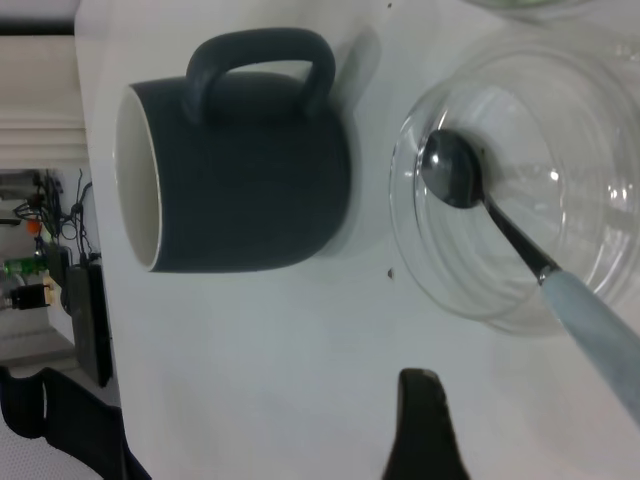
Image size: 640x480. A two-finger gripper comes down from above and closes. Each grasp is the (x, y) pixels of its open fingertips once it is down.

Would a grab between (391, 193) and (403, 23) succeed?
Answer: No

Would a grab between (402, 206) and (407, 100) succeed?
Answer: No

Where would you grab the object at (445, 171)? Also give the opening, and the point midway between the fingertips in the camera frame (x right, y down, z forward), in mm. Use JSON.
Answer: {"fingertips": [[441, 227], [472, 104]], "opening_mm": 45, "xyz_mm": [49, -26, 210]}

